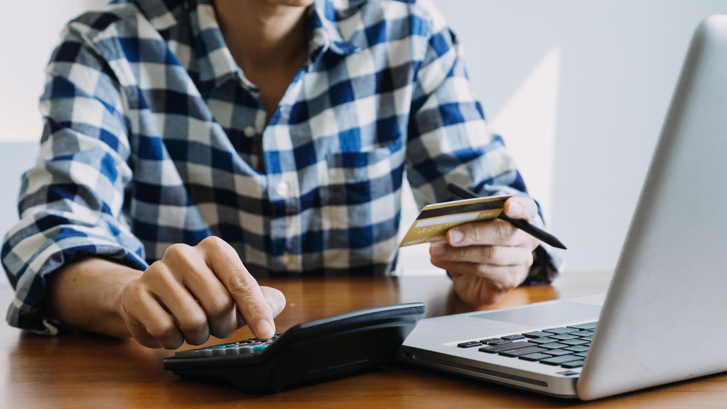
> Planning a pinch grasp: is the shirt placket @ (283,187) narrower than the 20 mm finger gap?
No
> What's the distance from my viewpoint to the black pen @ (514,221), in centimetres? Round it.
83 cm
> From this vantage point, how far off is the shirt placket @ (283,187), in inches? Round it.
41 in
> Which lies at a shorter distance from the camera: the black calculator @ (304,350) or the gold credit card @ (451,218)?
The black calculator
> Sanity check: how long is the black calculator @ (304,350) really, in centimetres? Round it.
16 cm
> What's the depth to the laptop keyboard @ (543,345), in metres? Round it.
0.57 m
